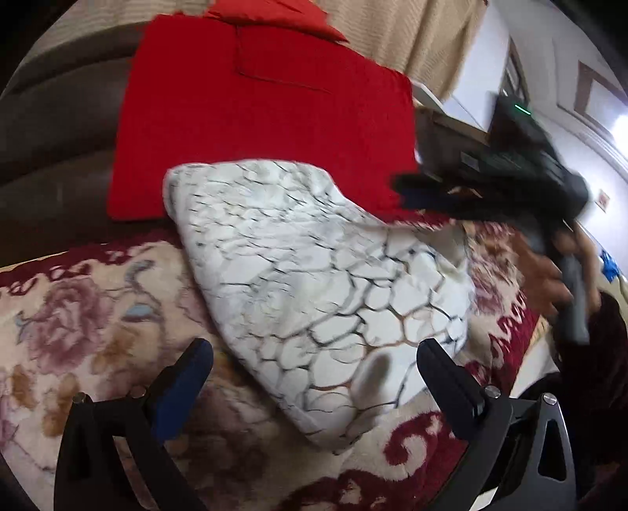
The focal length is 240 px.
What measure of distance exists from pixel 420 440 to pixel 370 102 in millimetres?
773

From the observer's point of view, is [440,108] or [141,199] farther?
[440,108]

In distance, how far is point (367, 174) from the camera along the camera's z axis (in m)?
0.618

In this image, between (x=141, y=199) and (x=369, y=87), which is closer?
(x=141, y=199)

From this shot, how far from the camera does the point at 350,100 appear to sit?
1.820 ft

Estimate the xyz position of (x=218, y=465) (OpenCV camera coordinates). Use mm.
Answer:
(-56, 116, 98)

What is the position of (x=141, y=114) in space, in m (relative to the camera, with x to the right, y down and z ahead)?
(-0.344, -0.309, 0.312)

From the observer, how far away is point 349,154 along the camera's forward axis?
1.918 feet

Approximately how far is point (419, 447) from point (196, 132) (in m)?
0.587

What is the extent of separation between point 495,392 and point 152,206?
49.8 cm

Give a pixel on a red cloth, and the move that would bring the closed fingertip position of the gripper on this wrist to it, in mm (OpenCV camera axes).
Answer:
(259, 118), offset (-122, -378, 334)

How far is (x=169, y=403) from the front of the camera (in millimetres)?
61

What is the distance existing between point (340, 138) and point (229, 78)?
1.086 feet

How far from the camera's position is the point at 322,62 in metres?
0.499

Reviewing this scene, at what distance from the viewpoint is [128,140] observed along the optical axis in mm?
309

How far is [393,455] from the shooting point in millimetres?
124

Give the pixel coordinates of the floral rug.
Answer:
[79,322]

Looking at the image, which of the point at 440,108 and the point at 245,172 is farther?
the point at 440,108

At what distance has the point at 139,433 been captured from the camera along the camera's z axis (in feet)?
0.134
